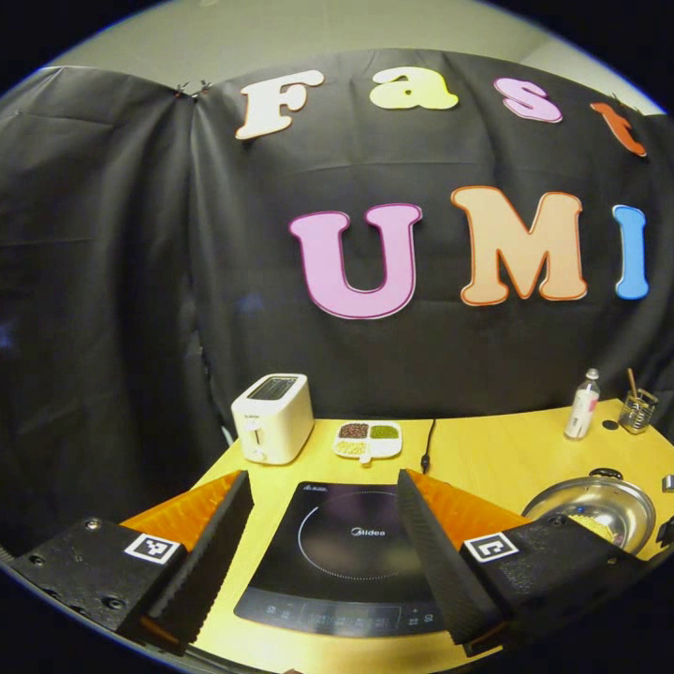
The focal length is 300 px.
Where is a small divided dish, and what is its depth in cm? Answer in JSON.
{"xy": [368, 440], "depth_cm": 64.2}
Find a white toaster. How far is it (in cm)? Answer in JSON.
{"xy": [272, 417], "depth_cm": 56.5}
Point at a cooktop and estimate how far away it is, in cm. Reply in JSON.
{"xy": [346, 562], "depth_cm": 29.0}
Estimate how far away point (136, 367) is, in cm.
60.2
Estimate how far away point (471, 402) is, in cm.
70.5
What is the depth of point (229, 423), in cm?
90.4
